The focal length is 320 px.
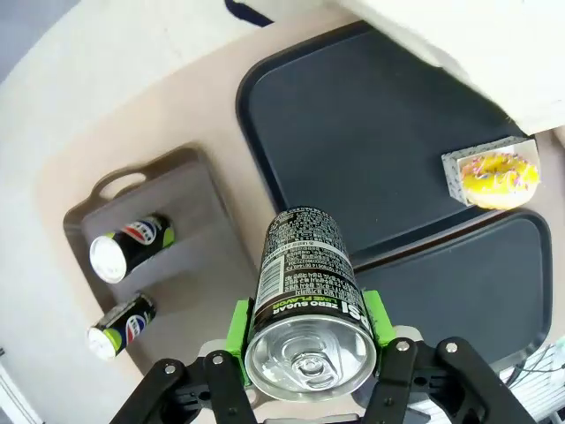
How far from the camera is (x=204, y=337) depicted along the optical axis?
45.2 centimetres

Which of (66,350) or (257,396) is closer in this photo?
(257,396)

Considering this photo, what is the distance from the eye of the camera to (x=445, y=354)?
8.7 cm

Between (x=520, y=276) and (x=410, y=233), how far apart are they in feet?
0.609

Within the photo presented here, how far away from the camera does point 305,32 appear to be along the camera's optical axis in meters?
0.326

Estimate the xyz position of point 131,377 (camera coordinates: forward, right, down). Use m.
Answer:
(0.520, -0.294, 0.313)

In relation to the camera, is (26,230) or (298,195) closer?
(298,195)

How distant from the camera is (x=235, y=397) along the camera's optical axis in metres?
0.081

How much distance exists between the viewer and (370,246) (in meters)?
0.377

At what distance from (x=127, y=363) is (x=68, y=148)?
395mm

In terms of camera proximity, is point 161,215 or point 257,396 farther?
point 257,396

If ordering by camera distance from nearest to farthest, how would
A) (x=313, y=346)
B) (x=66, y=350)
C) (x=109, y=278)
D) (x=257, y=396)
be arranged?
(x=313, y=346), (x=109, y=278), (x=257, y=396), (x=66, y=350)

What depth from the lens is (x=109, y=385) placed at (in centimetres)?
54.8

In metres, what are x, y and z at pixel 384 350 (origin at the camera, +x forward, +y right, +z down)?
(0.099, 0.035, 0.045)

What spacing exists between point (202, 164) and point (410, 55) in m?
0.280

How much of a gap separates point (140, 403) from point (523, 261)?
0.459 m

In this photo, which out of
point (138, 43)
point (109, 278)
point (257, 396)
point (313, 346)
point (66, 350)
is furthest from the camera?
point (66, 350)

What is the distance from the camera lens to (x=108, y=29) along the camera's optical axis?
357mm

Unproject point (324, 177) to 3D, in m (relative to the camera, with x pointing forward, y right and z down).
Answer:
(0.365, 0.049, -0.045)

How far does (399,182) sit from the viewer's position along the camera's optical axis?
1.156 feet

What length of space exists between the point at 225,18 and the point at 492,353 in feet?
1.983

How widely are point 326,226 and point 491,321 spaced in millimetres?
373

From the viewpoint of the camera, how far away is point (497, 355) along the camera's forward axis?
38.8 cm
